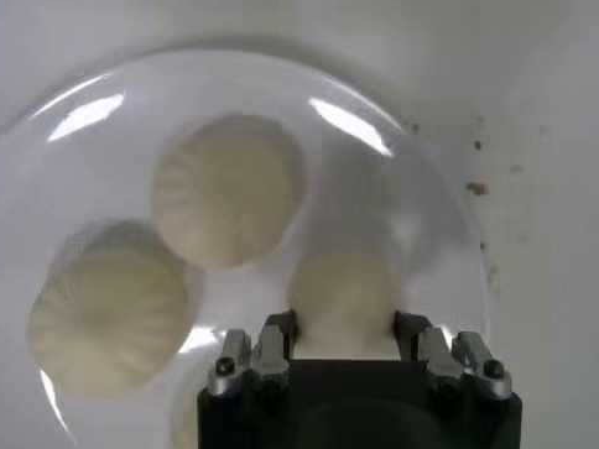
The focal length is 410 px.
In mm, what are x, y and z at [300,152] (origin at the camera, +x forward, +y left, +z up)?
(276, -1, 48)

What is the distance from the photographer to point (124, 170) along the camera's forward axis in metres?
0.264

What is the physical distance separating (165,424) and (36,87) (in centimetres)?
24.2

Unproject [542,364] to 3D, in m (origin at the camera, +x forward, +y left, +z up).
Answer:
(0.295, -0.186, -0.107)

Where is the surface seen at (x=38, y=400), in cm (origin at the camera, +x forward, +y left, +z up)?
(26.5, 16.4, -11.1)

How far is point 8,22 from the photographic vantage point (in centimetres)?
27.7

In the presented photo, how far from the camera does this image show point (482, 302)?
282 mm

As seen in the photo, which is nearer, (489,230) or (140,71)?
(140,71)

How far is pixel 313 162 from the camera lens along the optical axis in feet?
0.901

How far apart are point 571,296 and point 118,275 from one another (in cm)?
32.7

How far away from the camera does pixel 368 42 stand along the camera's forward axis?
28.7cm

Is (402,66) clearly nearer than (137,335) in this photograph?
No

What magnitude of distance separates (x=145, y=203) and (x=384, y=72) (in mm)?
189

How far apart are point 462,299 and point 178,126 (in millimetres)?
225

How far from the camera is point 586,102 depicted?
11.57 inches

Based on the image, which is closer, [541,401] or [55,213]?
[55,213]

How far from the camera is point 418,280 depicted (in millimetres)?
279

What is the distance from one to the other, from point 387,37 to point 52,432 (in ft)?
1.133

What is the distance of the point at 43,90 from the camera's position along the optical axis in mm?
277

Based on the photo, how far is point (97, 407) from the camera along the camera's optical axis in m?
0.269

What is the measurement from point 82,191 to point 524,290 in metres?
0.315
